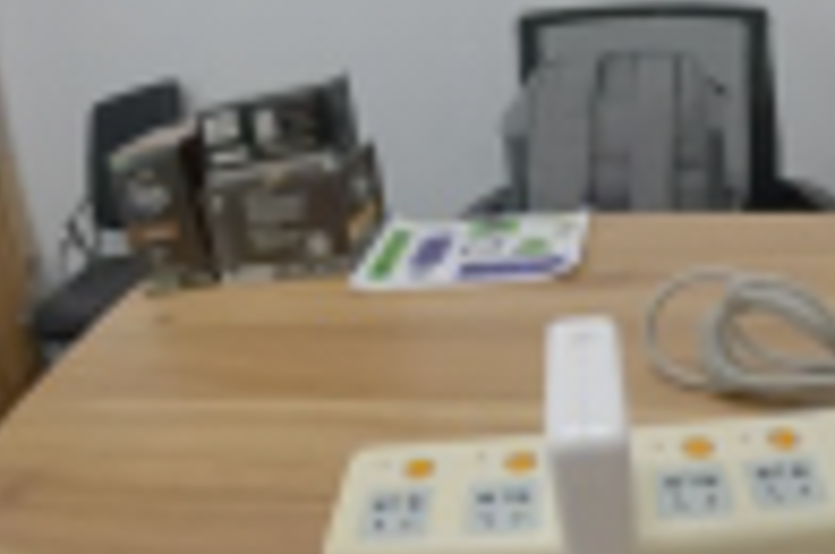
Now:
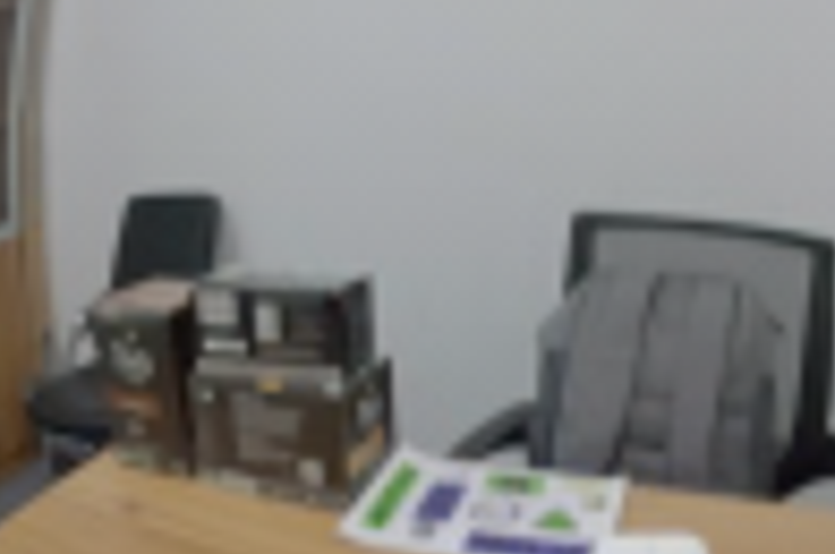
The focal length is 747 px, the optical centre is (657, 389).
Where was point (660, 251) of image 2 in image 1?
[602, 36]
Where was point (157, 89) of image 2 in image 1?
[101, 2]
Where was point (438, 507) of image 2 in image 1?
[431, 254]
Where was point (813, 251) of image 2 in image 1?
[746, 20]
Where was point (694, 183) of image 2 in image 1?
out of view
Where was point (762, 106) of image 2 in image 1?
out of view
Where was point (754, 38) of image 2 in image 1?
out of view
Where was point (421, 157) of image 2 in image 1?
out of view
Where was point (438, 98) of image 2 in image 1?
out of view
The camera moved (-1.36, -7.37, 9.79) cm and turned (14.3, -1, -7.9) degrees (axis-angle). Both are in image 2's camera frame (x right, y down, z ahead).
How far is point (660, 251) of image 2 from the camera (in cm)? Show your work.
Same point in image 1: (602, 36)
Lens distortion: too large to triangulate
Estimated depth ≈ 111.2 cm
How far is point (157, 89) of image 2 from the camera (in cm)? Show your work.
Same point in image 1: (101, 2)
Lens distortion: too large to triangulate
Estimated depth ≈ 155.8 cm
